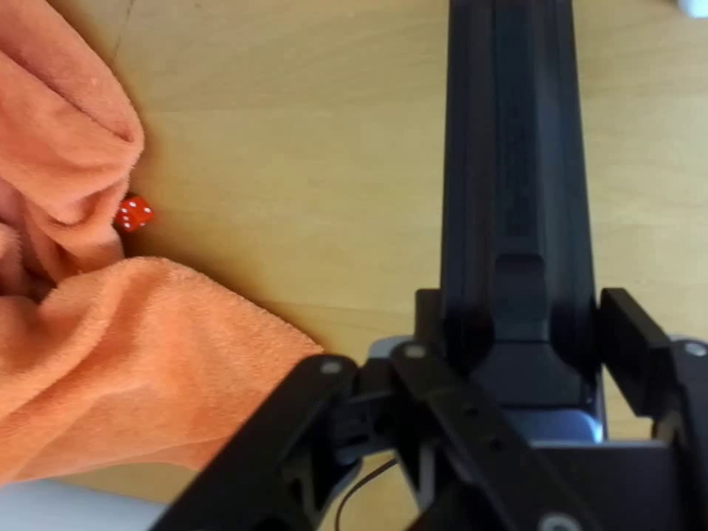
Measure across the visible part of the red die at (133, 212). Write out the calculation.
Actual span ≈ 2.4 cm
Endpoints: (117, 226), (146, 202)
Span in pixels = √((146 − 117)² + (226 − 202)²) = 38 px
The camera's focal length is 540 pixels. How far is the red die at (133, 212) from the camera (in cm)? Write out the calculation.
Depth = focal length × actual span ÷ span in pixels = 540 × 2.4 ÷ 38 = 34.1 cm
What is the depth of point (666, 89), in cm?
24.1
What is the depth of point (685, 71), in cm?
23.7
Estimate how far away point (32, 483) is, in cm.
52.1
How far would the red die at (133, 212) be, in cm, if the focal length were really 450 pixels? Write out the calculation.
Depth = focal length × actual span ÷ span in pixels = 450 × 2.4 ÷ 38 = 28.4 cm
